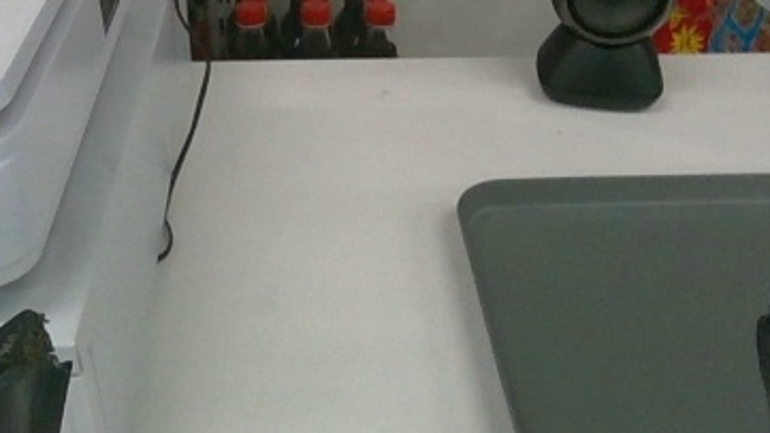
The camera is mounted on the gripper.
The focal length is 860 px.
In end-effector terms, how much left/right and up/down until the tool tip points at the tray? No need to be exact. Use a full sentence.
To face the tray head-on, the hand should translate 127 mm right and 243 mm down.
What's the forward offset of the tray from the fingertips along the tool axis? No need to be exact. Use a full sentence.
The along-axis distance from the fingertips to the tray works out to 241 mm.
